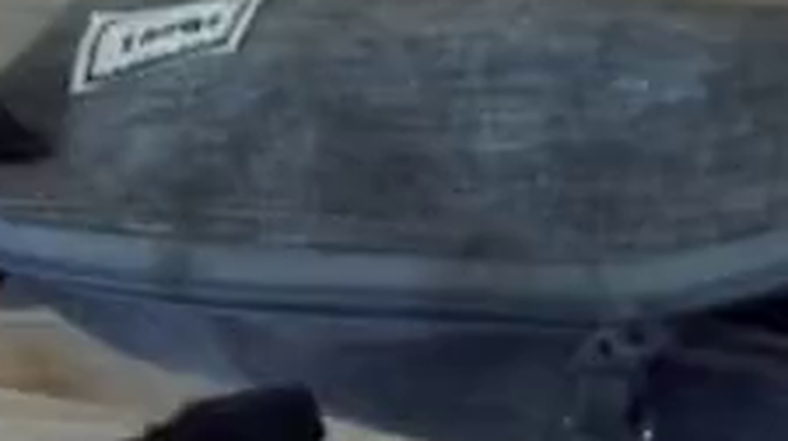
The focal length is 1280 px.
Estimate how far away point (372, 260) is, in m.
0.199
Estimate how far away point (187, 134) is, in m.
0.217
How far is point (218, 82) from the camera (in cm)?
22.4
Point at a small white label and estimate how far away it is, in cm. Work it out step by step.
Location: (194, 29)
Endpoints: (77, 55), (256, 6)
Size in pixels = √((256 - 77)² + (55 - 6)²) = 186 px
Physical size ≈ 3.7 cm
Distance from the camera = focal length · physical size / size in pixels = 1280 · 3.7 / 186 = 25.5 cm
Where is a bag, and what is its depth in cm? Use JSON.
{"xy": [488, 204], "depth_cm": 20.3}
